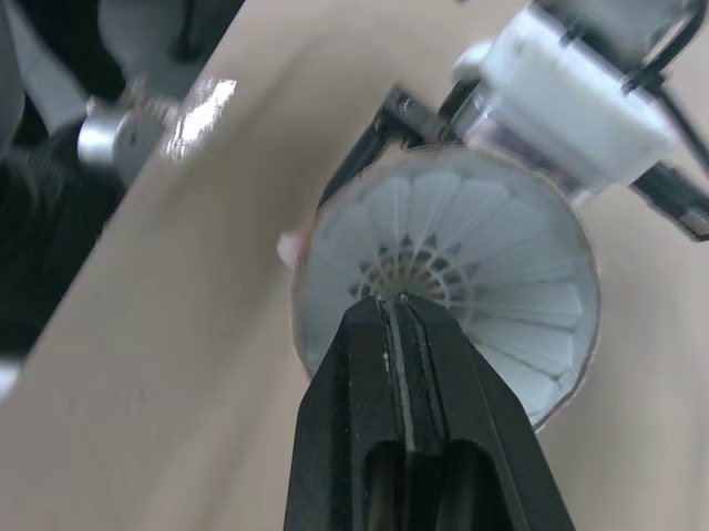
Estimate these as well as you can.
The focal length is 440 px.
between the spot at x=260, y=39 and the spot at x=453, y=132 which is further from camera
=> It's the spot at x=260, y=39.
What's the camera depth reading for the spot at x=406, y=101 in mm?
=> Roughly 144 mm.
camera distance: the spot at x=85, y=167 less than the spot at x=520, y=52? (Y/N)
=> N
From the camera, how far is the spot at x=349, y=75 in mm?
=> The spot at x=349, y=75 sits about 275 mm away.
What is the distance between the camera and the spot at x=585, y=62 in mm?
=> About 115 mm.
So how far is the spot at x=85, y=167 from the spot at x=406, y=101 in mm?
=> Roughly 302 mm.
